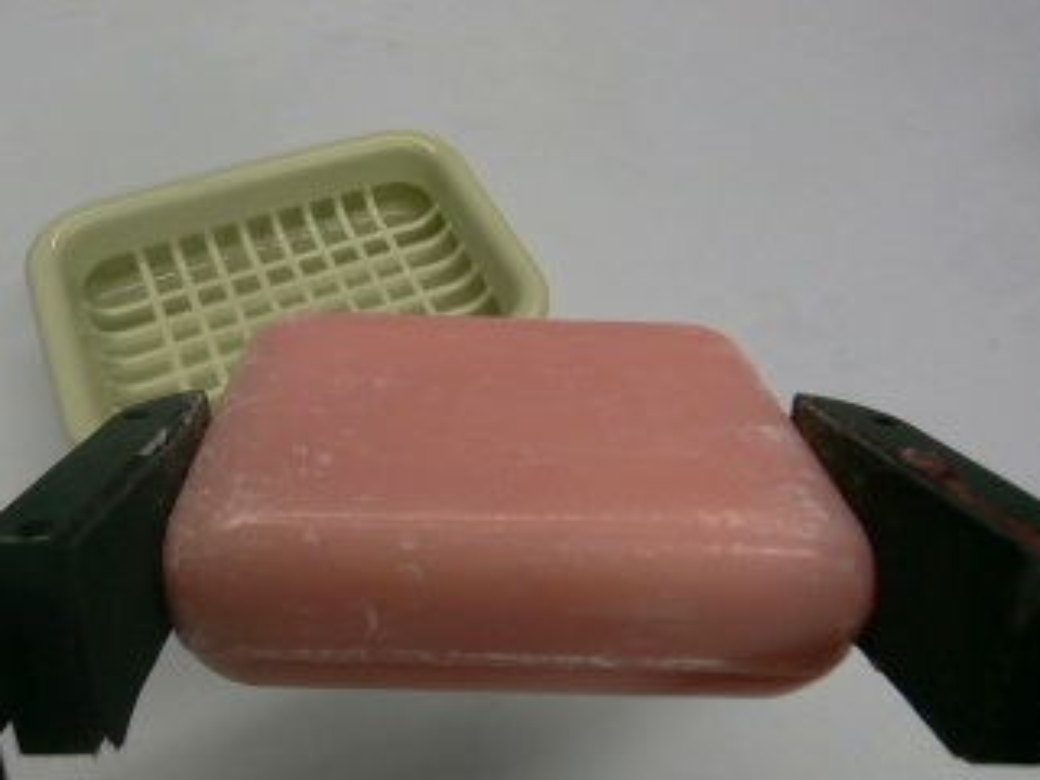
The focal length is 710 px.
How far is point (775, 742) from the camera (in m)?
0.161
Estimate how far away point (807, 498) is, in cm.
7.4
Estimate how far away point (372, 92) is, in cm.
27.1
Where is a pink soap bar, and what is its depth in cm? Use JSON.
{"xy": [508, 505], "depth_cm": 7.1}
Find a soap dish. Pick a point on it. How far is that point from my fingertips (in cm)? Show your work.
Where the fingertips would meet: at (486, 437), depth ≈ 11.4 cm
Soap dish: at (355, 225), depth ≈ 21.4 cm
Forward = object depth - fingertip depth = 21.4 - 11.4 = 10.0 cm
Right of the fingertips ≈ -3.1 cm
Down from the fingertips ≈ -5.7 cm
Distance = sqrt(forward^2 + right^2 + down^2) = sqrt(10.0^2 + (-3.1)^2 + (-5.7)^2) = 11.9 cm
